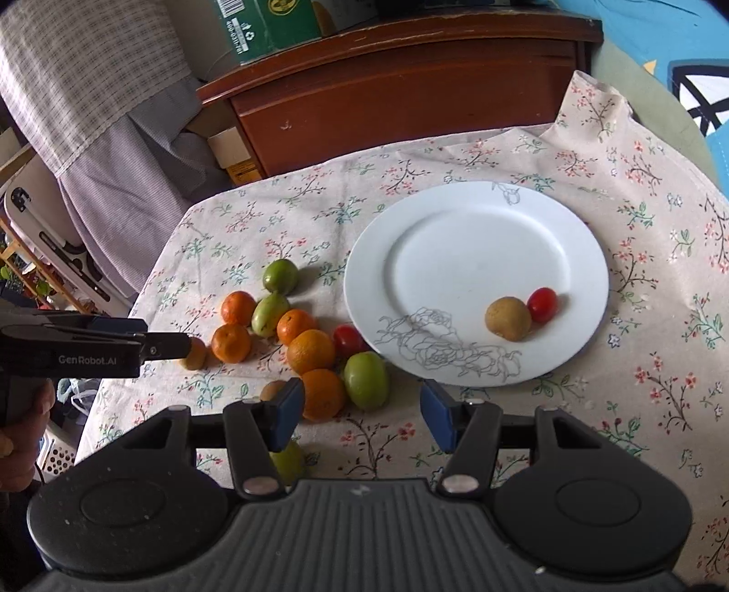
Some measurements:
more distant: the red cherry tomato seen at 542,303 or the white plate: white plate
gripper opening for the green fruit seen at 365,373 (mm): 26
